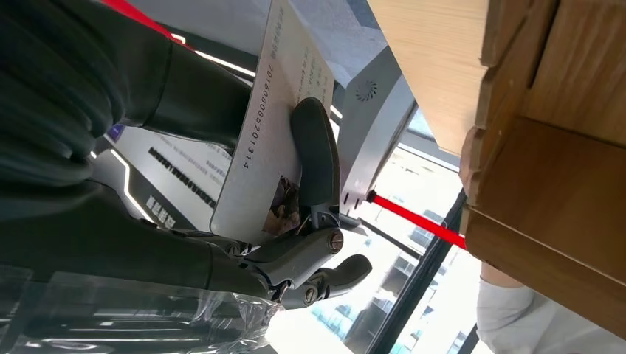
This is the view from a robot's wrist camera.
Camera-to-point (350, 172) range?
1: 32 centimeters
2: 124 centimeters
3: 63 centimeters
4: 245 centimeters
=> 2
